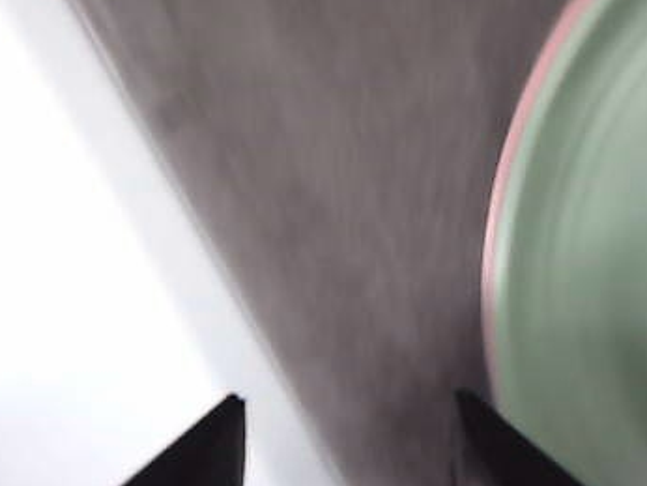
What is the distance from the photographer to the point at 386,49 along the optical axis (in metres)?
0.209

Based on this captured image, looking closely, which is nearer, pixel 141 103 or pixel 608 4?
pixel 608 4

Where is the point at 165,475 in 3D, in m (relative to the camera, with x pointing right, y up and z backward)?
(-0.018, -0.026, -0.097)

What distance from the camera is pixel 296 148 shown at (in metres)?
0.214

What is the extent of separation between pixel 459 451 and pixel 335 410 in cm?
10.6

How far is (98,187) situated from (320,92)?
0.205ft

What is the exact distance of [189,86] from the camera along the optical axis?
0.215m

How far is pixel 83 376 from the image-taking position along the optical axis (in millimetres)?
224

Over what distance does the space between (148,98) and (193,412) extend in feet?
0.269

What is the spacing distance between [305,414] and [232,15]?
104 mm

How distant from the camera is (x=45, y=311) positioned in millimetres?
223

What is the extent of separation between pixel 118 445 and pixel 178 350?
1.18 inches

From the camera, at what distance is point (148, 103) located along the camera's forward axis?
0.708 ft

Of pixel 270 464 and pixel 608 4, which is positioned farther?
pixel 270 464

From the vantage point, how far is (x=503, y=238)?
192 mm

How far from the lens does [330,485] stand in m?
0.221

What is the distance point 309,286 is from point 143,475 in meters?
0.121

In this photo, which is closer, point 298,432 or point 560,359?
point 560,359

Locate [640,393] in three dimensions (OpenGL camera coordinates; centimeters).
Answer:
(7.6, -3.6, -20.1)

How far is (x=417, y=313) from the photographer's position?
0.215 m

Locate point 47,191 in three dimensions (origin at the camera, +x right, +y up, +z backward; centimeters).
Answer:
(-7.1, 1.3, -22.0)
